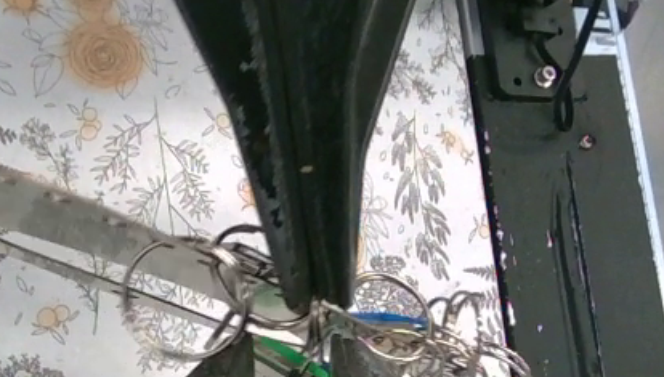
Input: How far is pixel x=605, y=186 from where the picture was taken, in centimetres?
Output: About 48.5 cm.
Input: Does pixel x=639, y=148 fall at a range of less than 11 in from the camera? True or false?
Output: False.
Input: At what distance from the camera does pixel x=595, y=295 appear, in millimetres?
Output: I'd estimate 456 mm.
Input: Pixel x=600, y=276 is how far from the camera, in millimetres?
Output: About 462 mm from the camera.
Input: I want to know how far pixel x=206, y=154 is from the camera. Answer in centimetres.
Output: The camera is 40.1 cm from pixel x=206, y=154.
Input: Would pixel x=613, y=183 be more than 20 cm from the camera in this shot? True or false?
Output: True.
